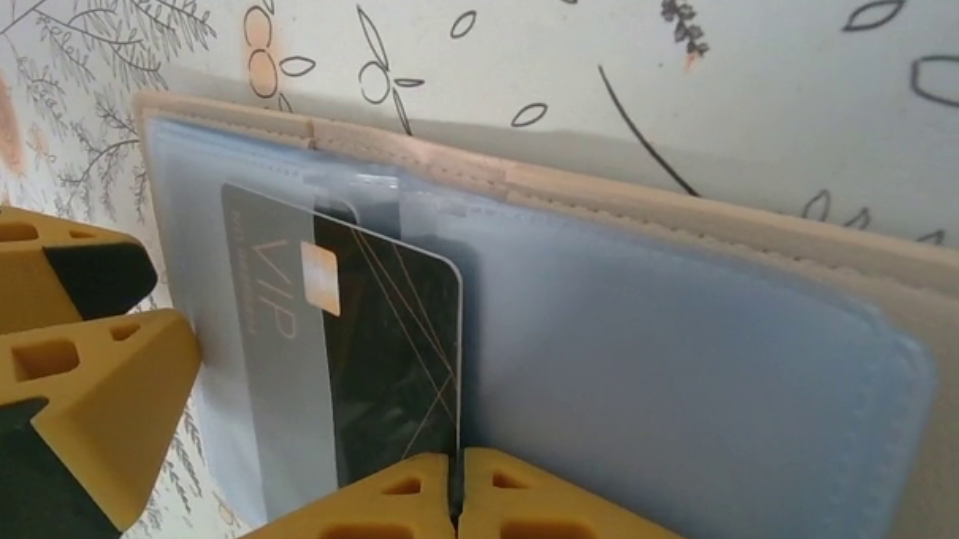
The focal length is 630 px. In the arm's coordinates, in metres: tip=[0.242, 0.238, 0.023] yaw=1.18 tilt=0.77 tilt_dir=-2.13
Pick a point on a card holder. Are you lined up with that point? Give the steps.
Card holder: at (731, 384)
Where the gripper would land if lowered vertically: (500, 454)
Offset right in the image ≈ 0.034 m
Offset up in the image ≈ 0.028 m
Image right, in the arm's axes = (cos(yaw), sin(yaw)) = (cos(1.18), sin(1.18)) = (0.381, 0.925)
Image up, in the arm's axes = (-sin(yaw), cos(yaw)) = (-0.925, 0.381)
Move = offset right × image right + offset up × image up = 0.034 × (0.381, 0.925) + 0.028 × (-0.925, 0.381) = (-0.013, 0.042) m
Target = tip + move = (0.242, 0.238) + (-0.013, 0.042) = (0.229, 0.280) m
Distance to move = √((-0.013)² + 0.042²) = 0.044 m
Lined up (within 0.02 m)? 0.044 ≥ 0.02, so no
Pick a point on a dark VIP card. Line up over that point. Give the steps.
Dark VIP card: at (347, 313)
Where the gripper would land if lowered vertically: (500, 454)
Offset right in the image ≈ -0.026 m
Offset up in the image ≈ 0.021 m
Image right, in the arm's axes = (cos(yaw), sin(yaw)) = (cos(1.18), sin(1.18)) = (0.381, 0.925)
Image up, in the arm's axes = (-sin(yaw), cos(yaw)) = (-0.925, 0.381)
Move = offset right × image right + offset up × image up = -0.026 × (0.381, 0.925) + 0.021 × (-0.925, 0.381) = (-0.029, -0.016) m
Target = tip + move = (0.242, 0.238) + (-0.029, -0.016) = (0.213, 0.222) m
Distance to move = √((-0.029)² + (-0.016)²) = 0.033 m
Lined up before the move (within 0.02 m)? 0.033 ≥ 0.02, so no
